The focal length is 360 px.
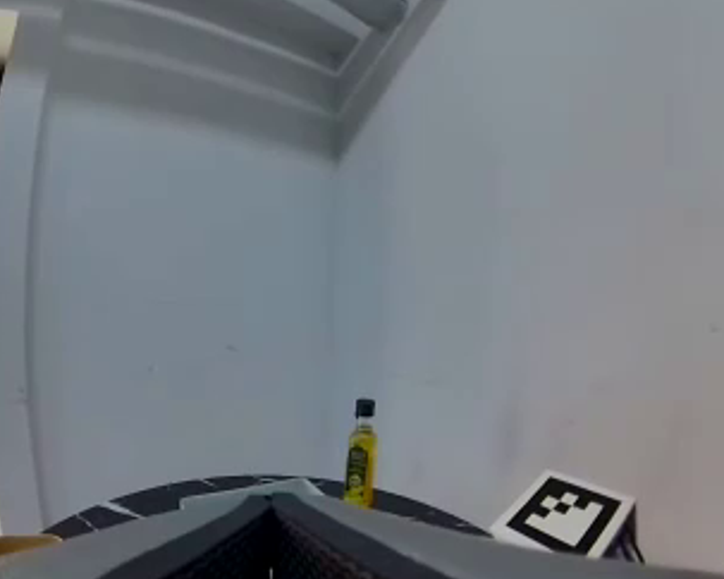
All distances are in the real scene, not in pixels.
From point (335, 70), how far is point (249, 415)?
124.1 cm

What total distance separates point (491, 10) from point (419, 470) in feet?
4.09

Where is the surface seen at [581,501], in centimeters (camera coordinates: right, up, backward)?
(13.7, -12.1, -18.7)

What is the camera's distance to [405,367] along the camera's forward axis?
1007mm

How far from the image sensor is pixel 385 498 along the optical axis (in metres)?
0.64

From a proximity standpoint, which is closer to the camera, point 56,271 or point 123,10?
point 56,271

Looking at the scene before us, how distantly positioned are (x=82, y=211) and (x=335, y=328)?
0.84 meters

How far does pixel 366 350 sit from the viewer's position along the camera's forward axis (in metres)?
1.11

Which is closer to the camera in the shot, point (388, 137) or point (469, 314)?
point (469, 314)

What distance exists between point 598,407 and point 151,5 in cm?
147.4

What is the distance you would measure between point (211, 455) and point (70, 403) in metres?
0.42

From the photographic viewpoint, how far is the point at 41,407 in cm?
59.6

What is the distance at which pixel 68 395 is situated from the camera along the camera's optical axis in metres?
0.64

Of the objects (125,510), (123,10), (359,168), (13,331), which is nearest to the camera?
(125,510)

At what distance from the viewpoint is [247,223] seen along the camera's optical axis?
3.257ft

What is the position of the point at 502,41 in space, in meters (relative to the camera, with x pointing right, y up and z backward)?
(0.378, 0.624, -0.837)

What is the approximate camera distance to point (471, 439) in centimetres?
85.0

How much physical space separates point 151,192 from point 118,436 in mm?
635

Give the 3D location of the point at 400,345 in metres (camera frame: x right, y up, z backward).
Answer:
(0.110, -0.158, -1.026)

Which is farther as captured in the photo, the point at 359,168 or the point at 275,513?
the point at 359,168

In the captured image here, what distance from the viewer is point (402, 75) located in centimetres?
105.7

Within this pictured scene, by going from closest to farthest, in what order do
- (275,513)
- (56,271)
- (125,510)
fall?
1. (275,513)
2. (125,510)
3. (56,271)

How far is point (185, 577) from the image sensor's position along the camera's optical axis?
0.05 m
